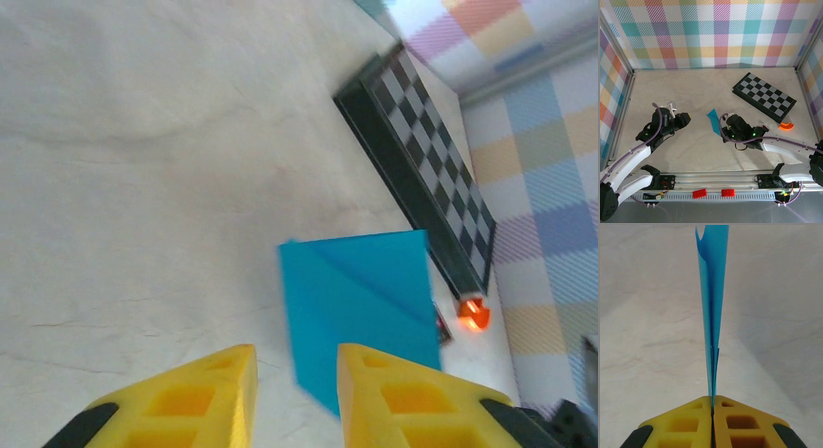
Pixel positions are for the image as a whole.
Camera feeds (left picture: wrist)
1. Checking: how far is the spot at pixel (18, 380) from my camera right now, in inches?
7.1 inches
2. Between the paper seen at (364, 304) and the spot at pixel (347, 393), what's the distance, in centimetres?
13.9 centimetres
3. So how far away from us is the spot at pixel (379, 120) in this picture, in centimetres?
43.7 centimetres
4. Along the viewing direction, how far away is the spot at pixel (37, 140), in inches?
8.3 inches
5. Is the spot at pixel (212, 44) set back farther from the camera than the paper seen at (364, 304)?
yes
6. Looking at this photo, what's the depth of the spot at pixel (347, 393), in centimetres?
8.3 centimetres
